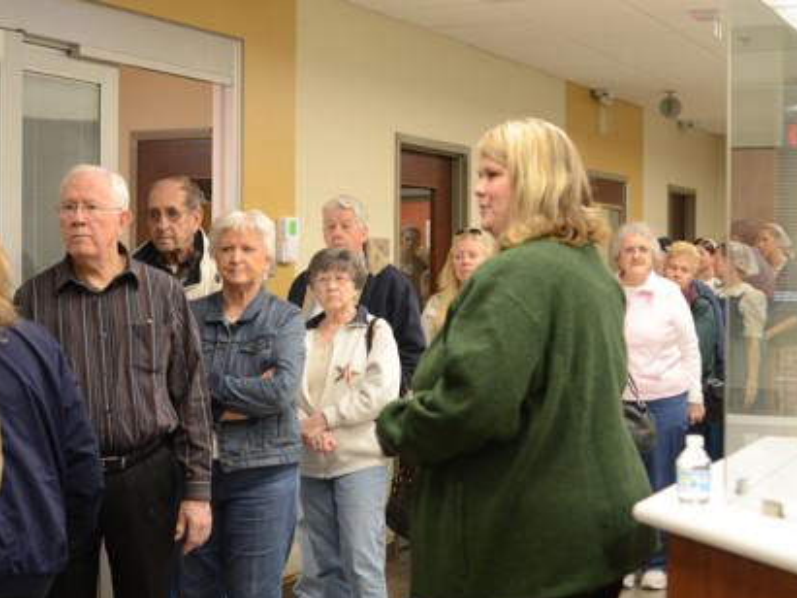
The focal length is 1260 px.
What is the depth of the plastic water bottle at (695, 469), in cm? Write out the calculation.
Edges: (693, 434), (693, 503)
Real span ≈ 14.4 cm
Span in the image = 503 − 434 = 69 px
Distance = focal length × real span ÷ span in the image = 1260 × 14.4 ÷ 69 = 263.0 cm
